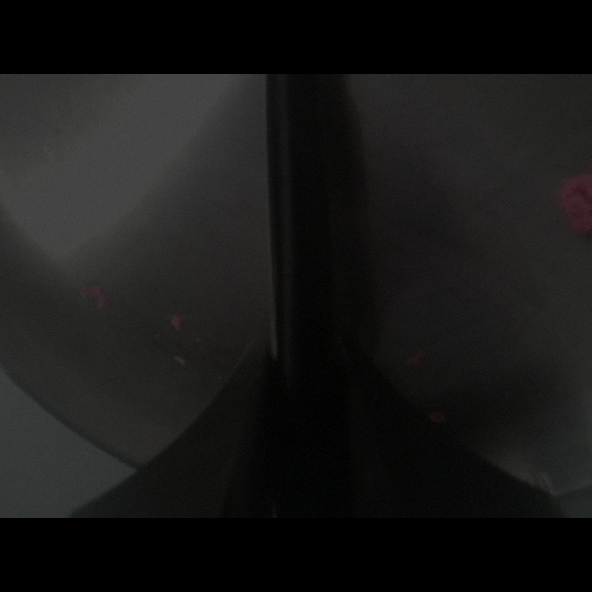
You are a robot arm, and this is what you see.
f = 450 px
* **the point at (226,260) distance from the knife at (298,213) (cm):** 2.8
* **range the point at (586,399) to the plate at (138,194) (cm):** 12.6
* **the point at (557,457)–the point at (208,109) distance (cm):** 12.2
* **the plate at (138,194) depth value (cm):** 12.8
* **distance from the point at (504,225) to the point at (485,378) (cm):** 3.9
